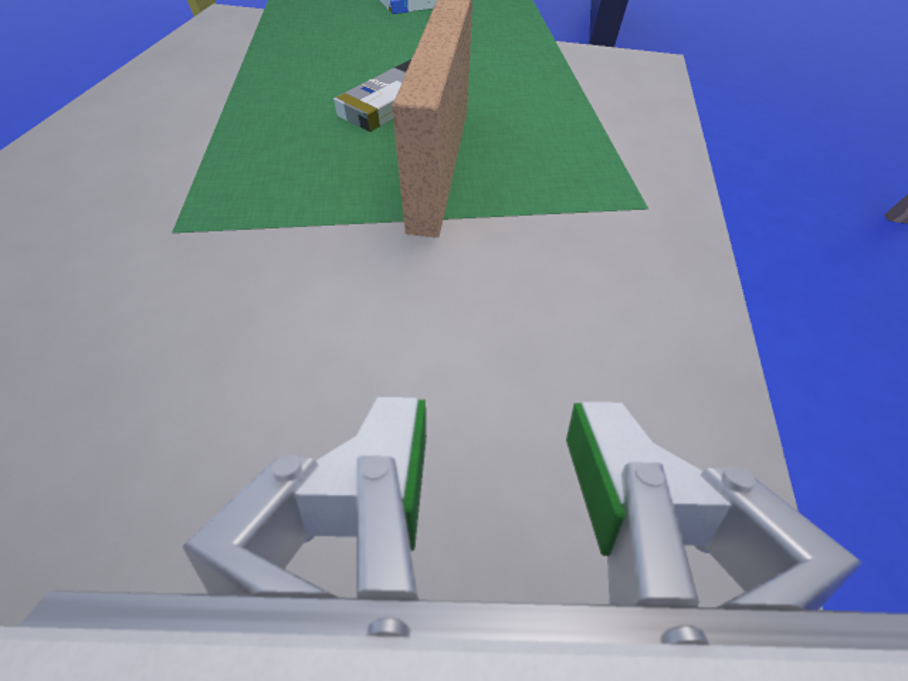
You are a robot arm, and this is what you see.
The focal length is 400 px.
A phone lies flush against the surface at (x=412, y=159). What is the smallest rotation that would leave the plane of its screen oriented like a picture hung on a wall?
Approximately 0°.

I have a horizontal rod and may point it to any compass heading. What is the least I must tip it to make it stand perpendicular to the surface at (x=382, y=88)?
Approximately 90°.

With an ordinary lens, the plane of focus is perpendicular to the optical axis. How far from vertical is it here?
Approximately 57°.

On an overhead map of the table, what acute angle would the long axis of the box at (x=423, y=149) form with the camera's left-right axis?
Approximately 82°.

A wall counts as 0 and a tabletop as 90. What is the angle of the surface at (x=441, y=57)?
Approximately 90°.

